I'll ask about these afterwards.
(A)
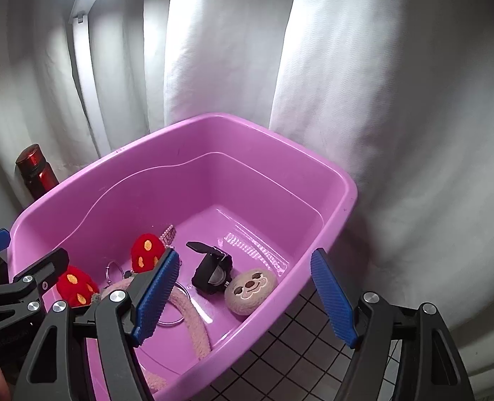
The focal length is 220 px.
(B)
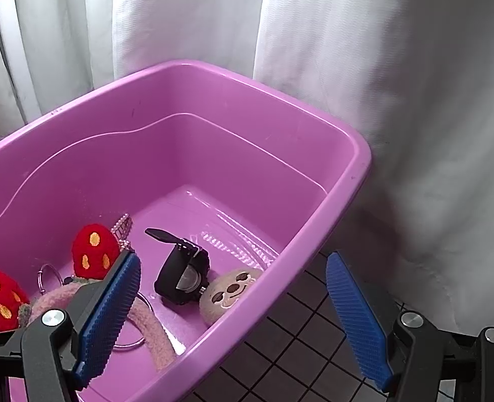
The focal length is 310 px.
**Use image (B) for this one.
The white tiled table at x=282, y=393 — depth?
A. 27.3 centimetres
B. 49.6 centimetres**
A

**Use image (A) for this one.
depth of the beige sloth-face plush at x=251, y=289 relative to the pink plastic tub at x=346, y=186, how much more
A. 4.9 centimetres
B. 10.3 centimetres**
A

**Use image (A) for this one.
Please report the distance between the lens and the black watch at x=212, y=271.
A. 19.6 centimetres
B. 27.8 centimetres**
B

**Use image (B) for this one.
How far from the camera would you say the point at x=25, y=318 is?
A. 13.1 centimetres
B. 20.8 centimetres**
B

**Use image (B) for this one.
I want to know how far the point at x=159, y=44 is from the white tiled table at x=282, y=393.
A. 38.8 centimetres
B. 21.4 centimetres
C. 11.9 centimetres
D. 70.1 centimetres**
A

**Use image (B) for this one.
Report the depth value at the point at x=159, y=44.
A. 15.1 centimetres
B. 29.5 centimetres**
B

